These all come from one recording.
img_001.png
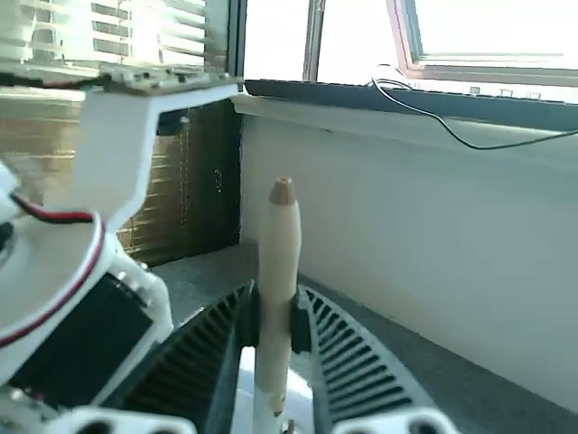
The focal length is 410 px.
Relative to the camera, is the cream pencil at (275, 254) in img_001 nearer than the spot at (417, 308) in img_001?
yes
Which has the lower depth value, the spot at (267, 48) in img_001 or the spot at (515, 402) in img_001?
the spot at (515, 402) in img_001
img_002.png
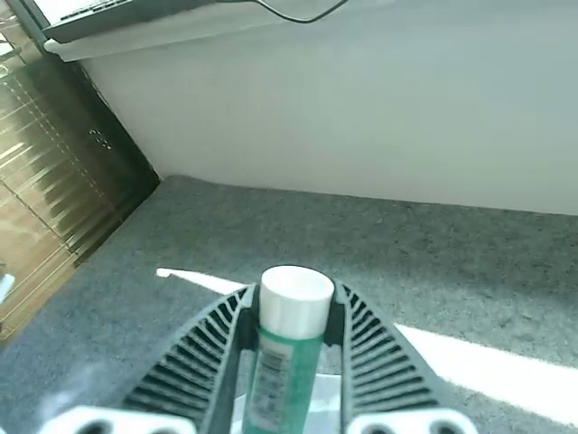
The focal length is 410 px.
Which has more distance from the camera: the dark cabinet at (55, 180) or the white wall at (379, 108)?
the dark cabinet
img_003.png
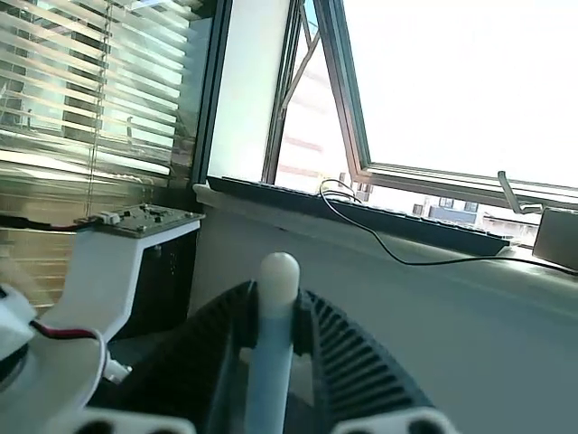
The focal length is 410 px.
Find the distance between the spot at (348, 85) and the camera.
1020 mm
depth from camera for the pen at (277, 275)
122 mm
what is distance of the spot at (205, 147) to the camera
756 mm
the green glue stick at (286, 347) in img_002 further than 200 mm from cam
no
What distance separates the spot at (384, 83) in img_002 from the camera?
405 mm
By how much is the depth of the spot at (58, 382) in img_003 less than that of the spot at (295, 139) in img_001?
529 mm
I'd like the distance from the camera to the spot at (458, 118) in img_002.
395 mm
